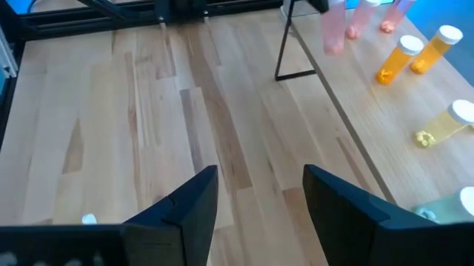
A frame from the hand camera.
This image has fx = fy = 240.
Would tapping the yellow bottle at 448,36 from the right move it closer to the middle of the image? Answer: yes
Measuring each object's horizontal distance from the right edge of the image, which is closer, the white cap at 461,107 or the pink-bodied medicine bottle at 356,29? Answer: the white cap
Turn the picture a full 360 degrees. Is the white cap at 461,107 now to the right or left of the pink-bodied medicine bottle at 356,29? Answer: right
